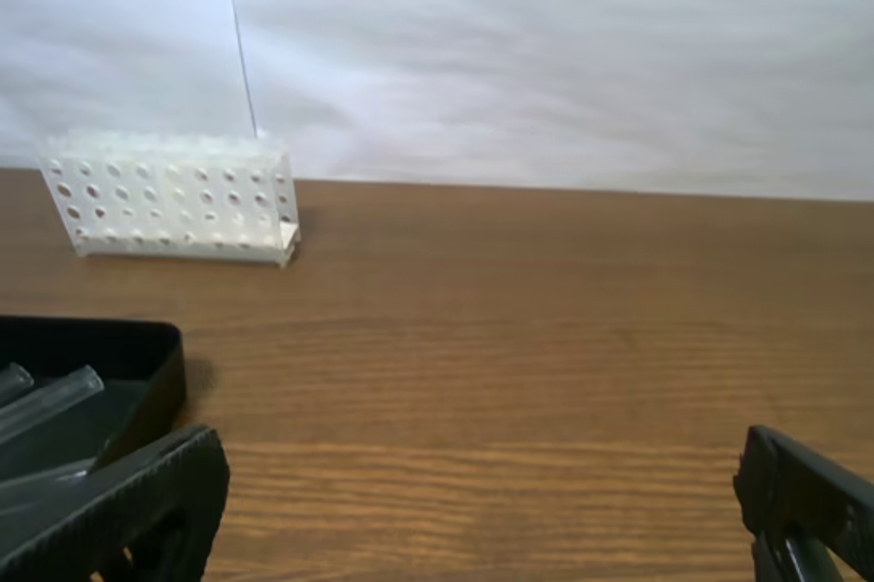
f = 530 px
(1) Is it the white rack located at [161, 194] or the test tube located at [52, 398] that's closer to the gripper fingers? Reply in plain English.
Solution: The hand is nearer to either the white rack located at [161, 194] or the test tube located at [52, 398], and that one is the test tube.
